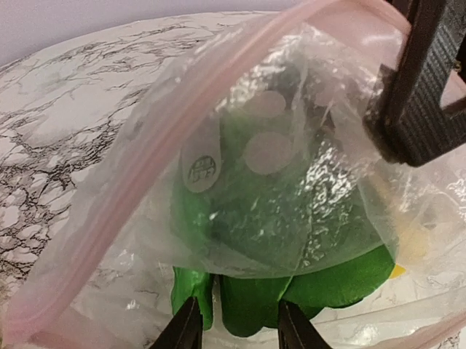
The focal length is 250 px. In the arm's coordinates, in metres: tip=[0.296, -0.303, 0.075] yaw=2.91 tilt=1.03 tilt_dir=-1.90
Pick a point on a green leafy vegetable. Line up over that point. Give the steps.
Green leafy vegetable: at (255, 306)
Where the gripper would land: (229, 311)
Error right in the image ≈ 0.012 m
Error up in the image ≈ 0.002 m
Image right, in the arm's axes = (cos(yaw), sin(yaw)) = (cos(2.91), sin(2.91)) = (-0.973, 0.230)
Image up, in the arm's axes = (-sin(yaw), cos(yaw)) = (-0.230, -0.973)
Move = error right * image right + error up * image up = 0.012 * (-0.973, 0.230) + 0.002 * (-0.230, -0.973) = (-0.012, 0.001) m
New position = tip + move = (0.296, -0.303) + (-0.012, 0.001) = (0.284, -0.302) m
Distance to move = sqrt((-0.012)^2 + 0.001^2) = 0.012 m
Lined up before the move (within 0.02 m)? 0.012 < 0.02, so yes
